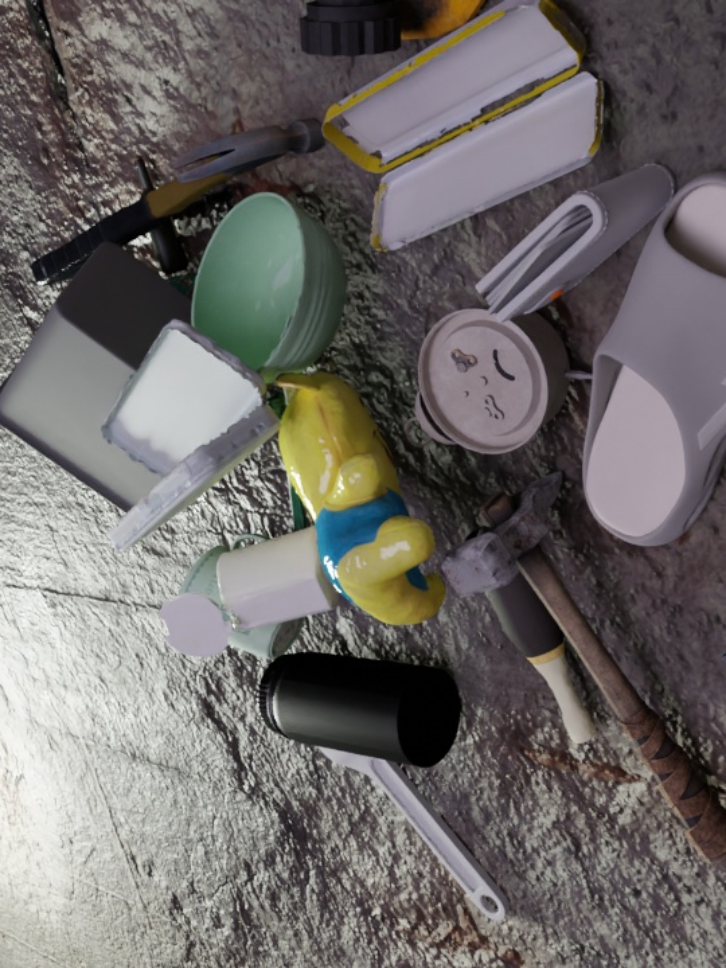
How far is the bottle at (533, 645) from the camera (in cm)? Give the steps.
Edge pixels: (503, 584), (595, 733)
Physical span ≈ 13.6 cm
Span in the image = √((595 - 503)² + (733 - 584)²) = 175 px
Focal length ≈ 1230 px
Distance = focal length × physical span / span in the image = 1230 × 13.6 / 175 = 95.6 cm
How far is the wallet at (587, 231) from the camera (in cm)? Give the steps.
Edge pixels: (489, 312), (662, 165)
Physical span ≈ 14.1 cm
Span in the image = √((662 - 489)² + (312 - 165)²) = 227 px
Distance = focal length × physical span / span in the image = 1230 × 14.1 / 227 = 76.4 cm
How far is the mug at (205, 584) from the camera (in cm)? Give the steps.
Edge pixels: (213, 547), (272, 660)
Physical span ≈ 12.2 cm
Span in the image = √((272 - 213)² + (660 - 547)²) = 127 px
Distance = focal length × physical span / span in the image = 1230 × 12.2 / 127 = 118.2 cm
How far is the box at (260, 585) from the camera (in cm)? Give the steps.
Edge pixels: (162, 623), (327, 579)
Physical span ≈ 15.2 cm
Span in the image = √((327 - 162)² + (623 - 579)²) = 171 px
Distance = focal length × physical span / span in the image = 1230 × 15.2 / 171 = 109.3 cm
